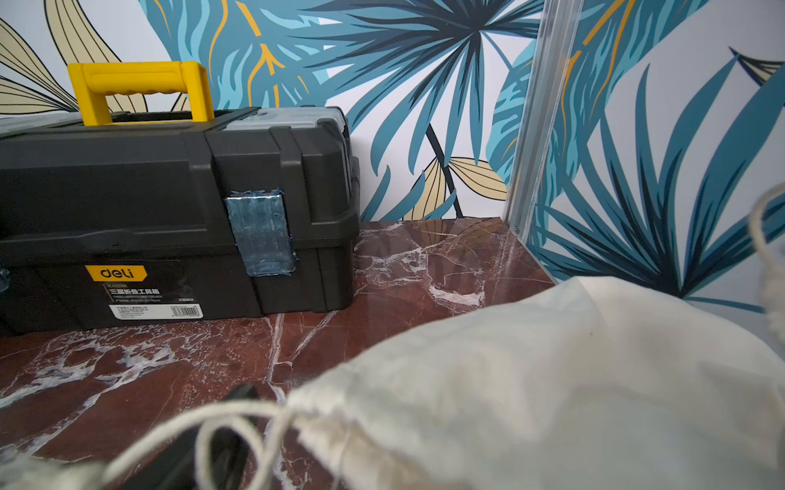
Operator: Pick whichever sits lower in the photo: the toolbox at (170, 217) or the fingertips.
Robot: The fingertips.
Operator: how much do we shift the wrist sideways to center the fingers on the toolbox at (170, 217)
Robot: Left by 18.9cm.
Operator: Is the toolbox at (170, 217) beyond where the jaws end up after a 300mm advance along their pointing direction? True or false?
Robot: False.
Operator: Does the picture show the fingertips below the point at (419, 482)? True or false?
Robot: False.
